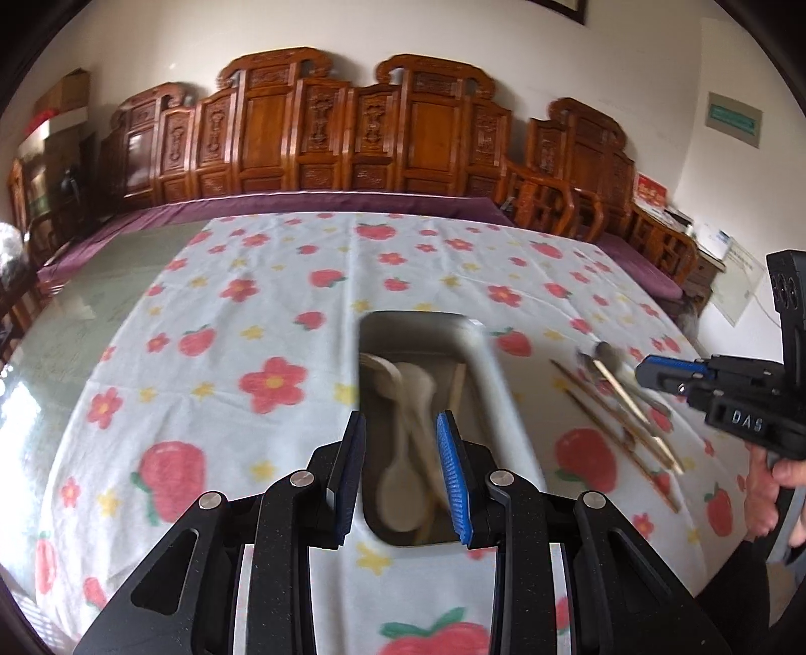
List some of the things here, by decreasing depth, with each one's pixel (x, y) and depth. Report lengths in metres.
carved wooden armchair: [582, 146], 1.110 m
carved wooden sofa: [579, 145], 1.110 m
purple seat cushion: [483, 210], 1.097 m
carved wooden sofa: [276, 121], 0.966 m
carved wooden armchair: [532, 201], 0.958 m
purple seat cushion: [656, 283], 0.890 m
metal spoon: [604, 351], 0.355 m
wooden chopstick: [458, 381], 0.310 m
strawberry print tablecloth: [239, 361], 0.296 m
white spoon: [420, 387], 0.275 m
gray metal tray: [488, 415], 0.273 m
white spoon: [401, 499], 0.201 m

